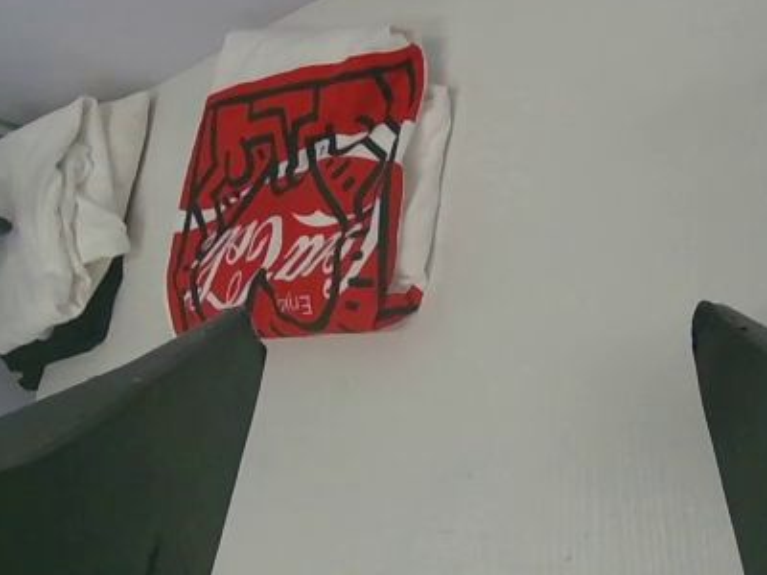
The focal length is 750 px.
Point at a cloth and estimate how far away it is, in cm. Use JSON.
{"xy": [58, 175], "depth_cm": 73.3}
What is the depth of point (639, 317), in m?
0.397
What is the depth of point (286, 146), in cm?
55.9
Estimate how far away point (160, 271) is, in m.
0.717
